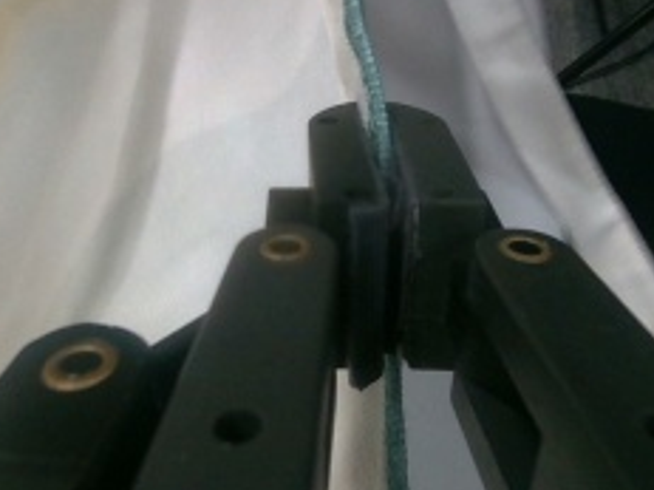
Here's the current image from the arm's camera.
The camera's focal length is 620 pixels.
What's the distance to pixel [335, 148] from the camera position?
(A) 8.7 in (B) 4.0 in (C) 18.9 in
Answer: B
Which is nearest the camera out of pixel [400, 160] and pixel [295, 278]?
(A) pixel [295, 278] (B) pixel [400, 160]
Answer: A
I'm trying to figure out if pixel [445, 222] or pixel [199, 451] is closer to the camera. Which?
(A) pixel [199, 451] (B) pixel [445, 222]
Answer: A
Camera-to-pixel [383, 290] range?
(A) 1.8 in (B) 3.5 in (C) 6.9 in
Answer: B
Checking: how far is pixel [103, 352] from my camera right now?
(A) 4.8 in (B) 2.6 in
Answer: B
